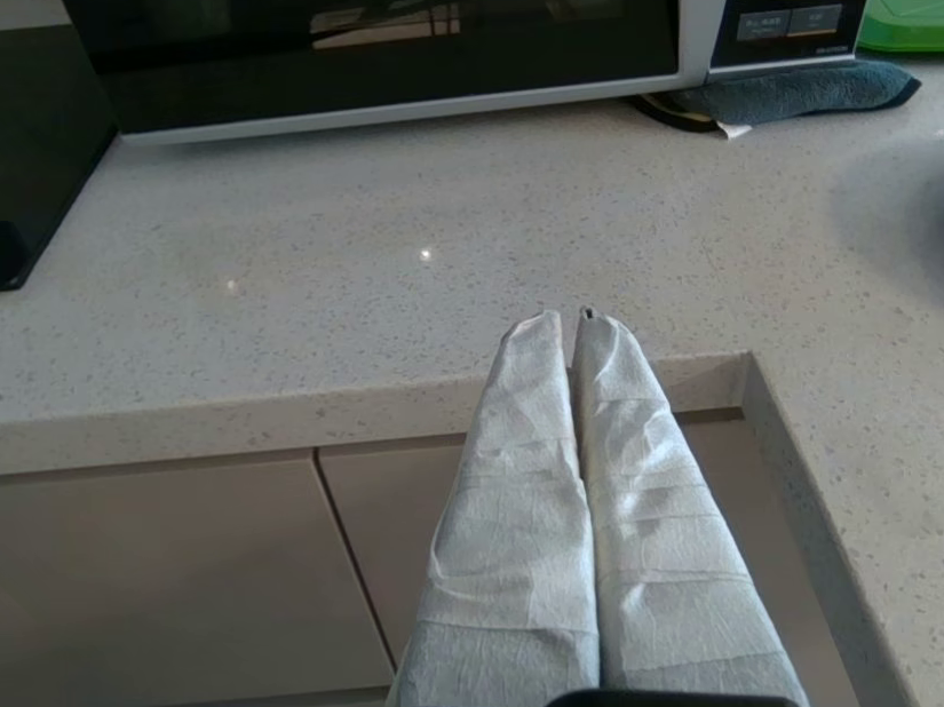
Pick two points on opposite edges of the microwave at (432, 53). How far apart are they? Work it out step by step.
True size ≈ 47.3 cm
Opposite edges: (88, 53), (853, 53)
Size in pixels = 853 − 88 = 765 px
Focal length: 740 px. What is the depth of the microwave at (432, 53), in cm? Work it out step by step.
Depth = focal length × true size / size in pixels = 740 × 47.3 / 765 = 45.8 cm
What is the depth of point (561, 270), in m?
0.390
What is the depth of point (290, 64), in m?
0.448
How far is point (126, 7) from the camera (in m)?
0.419
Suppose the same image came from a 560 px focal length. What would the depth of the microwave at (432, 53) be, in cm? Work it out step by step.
Depth = focal length × true size / size in pixels = 560 × 47.3 / 765 = 34.6 cm
